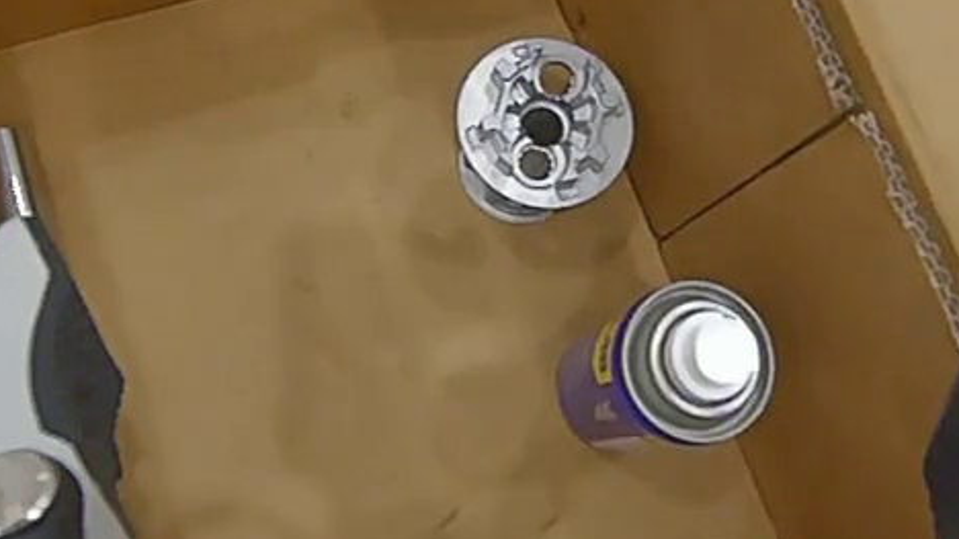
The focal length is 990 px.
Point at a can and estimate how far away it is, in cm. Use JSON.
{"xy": [679, 367], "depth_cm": 25.3}
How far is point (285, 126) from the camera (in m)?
0.358
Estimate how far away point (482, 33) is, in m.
0.383
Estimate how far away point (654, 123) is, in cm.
34.6
